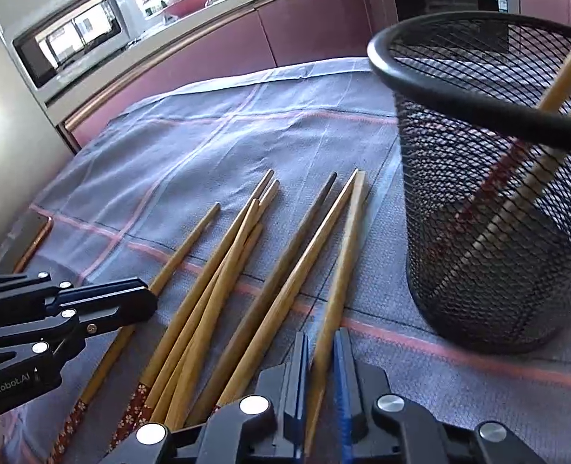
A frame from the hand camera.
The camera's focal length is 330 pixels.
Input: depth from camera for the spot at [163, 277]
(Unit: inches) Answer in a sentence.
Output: The estimated depth of the spot at [163, 277] from the camera is 7 inches.
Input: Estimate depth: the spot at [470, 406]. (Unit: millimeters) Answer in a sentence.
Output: Seen from the camera, the spot at [470, 406] lies at a depth of 89 millimeters.
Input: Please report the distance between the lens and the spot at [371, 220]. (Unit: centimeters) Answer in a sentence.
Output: The distance between the lens and the spot at [371, 220] is 16 centimeters.
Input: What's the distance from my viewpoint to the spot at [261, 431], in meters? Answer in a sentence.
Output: The distance between the lens and the spot at [261, 431] is 0.07 meters.
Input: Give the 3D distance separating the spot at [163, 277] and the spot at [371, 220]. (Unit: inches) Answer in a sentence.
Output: The direct distance between the spot at [163, 277] and the spot at [371, 220] works out to 5 inches.
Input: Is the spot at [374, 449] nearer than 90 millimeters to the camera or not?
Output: Yes
